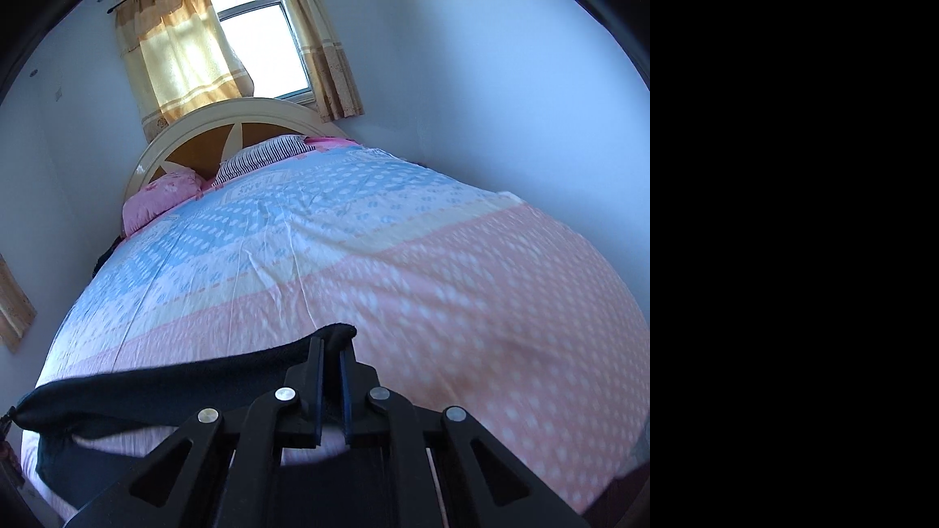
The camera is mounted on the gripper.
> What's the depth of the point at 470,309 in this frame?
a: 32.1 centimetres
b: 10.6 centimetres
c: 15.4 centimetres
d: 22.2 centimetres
d
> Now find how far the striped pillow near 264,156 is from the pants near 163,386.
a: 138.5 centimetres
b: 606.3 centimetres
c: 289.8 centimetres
a
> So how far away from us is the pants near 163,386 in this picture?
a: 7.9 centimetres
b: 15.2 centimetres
b
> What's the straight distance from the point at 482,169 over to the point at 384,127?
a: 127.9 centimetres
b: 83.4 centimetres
b
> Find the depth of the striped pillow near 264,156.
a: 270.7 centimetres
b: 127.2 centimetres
b
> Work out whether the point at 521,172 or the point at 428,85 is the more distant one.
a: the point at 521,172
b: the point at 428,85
b
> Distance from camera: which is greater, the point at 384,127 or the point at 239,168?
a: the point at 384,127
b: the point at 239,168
a
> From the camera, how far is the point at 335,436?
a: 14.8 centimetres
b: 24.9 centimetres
a
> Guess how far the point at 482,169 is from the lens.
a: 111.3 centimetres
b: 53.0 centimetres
a
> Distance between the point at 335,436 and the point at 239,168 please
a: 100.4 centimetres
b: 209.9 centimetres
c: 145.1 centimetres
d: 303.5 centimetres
c
